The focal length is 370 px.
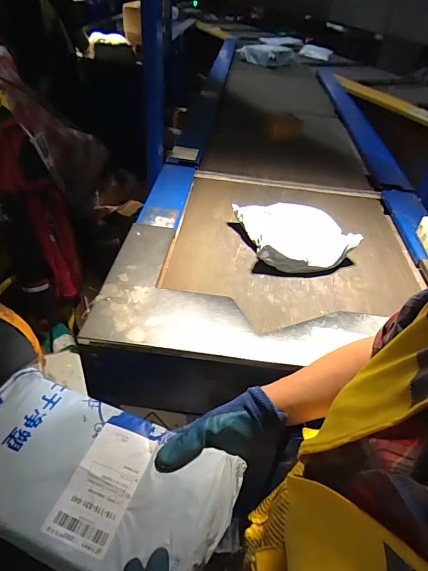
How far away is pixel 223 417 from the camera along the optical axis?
47.7 cm

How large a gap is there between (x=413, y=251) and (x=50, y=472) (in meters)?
0.998

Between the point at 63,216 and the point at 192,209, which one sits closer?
the point at 192,209

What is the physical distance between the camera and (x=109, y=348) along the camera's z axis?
67.3cm

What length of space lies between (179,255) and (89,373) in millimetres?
353

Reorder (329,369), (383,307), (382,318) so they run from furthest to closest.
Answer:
(383,307) > (382,318) > (329,369)

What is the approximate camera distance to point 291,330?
719mm

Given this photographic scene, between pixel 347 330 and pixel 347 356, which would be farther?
pixel 347 330

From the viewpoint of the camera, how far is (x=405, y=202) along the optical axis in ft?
3.954

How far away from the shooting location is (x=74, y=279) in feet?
4.835

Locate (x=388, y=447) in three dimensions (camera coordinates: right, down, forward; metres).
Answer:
(0.116, 0.108, 0.248)

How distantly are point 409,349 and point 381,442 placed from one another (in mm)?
99

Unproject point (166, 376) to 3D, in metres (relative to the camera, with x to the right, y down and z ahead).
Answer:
(-0.092, 0.175, 0.719)

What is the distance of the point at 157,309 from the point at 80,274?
878mm

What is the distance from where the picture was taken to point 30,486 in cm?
42.1

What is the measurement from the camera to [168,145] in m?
2.461

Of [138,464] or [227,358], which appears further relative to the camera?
[227,358]

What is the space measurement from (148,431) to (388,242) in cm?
85.0

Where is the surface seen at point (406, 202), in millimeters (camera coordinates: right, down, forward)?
(621, -267, 1198)

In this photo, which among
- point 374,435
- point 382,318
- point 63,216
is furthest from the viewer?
point 63,216

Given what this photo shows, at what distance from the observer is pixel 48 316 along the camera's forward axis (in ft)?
5.177

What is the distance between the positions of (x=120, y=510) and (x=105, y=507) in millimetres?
17

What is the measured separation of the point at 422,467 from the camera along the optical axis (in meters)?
0.210
